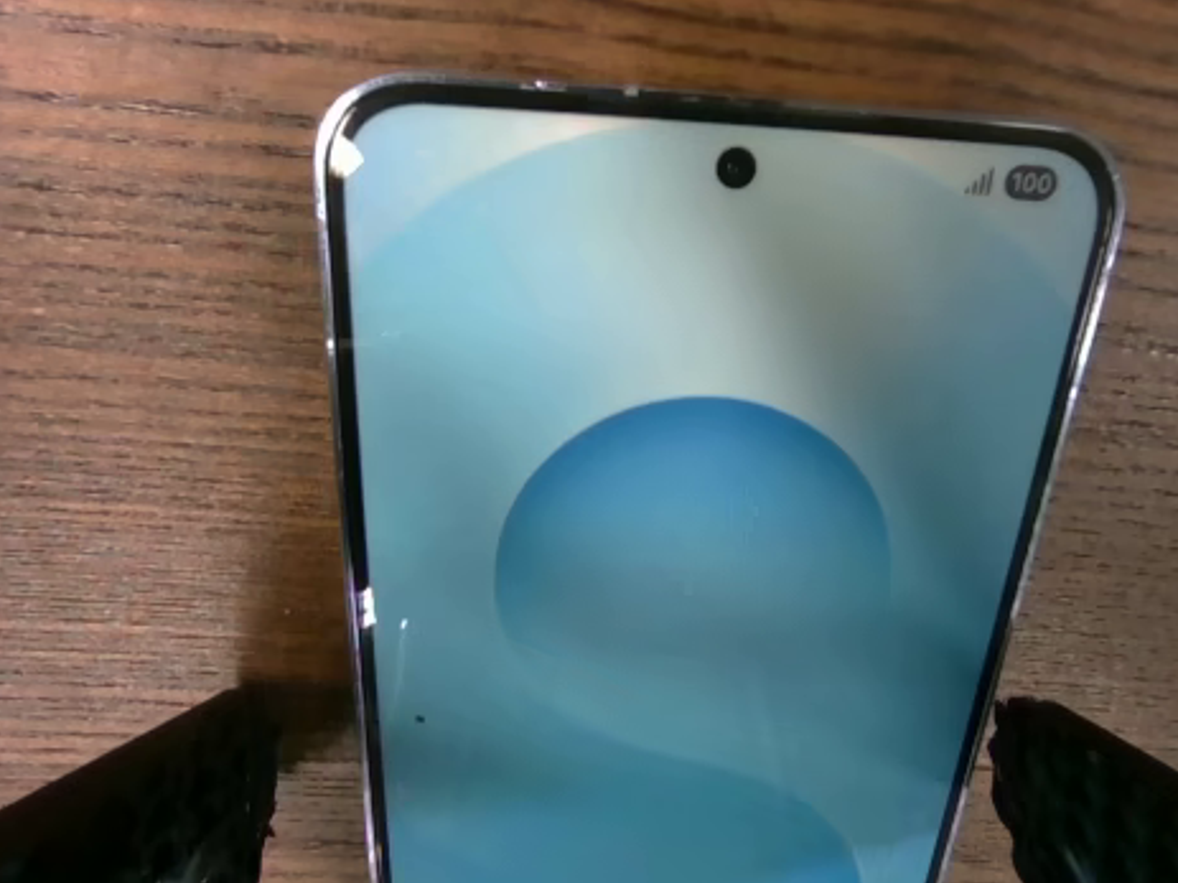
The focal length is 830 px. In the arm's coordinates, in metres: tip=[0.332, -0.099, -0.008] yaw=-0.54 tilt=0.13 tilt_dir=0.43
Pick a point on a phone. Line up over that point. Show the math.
Phone: at (713, 314)
Where the gripper would land: (641, 731)
Gap right in the picture ≈ 0.007 m
Gap up in the picture ≈ 0.049 m
Picture right, in the arm's axes = (cos(yaw), sin(yaw)) = (cos(-0.54), sin(-0.54)) = (0.858, -0.514)
Picture up, in the arm's axes = (-sin(yaw), cos(yaw)) = (0.514, 0.858)
Move = gap right × picture right + gap up × picture up = 0.007 × (0.858, -0.514) + 0.049 × (0.514, 0.858) = (0.031, 0.038) m
Target = tip + move = (0.332, -0.099) + (0.031, 0.038) = (0.363, -0.061) m
Distance to move = √(0.031² + 0.038²) = 0.049 m
Lined up before moving (within 0.02 m)? 0.049 ≥ 0.02, so no
